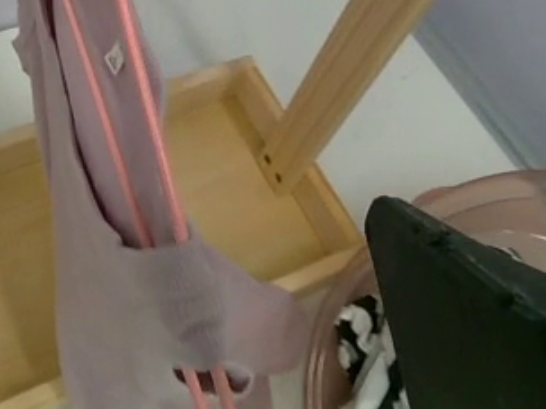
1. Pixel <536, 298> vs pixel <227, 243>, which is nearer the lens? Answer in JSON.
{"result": "pixel <536, 298>"}
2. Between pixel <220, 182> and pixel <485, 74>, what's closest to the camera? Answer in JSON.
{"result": "pixel <220, 182>"}
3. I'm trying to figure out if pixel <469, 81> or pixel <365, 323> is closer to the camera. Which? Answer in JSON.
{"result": "pixel <365, 323>"}
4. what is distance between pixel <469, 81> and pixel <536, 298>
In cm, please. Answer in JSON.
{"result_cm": 82.6}
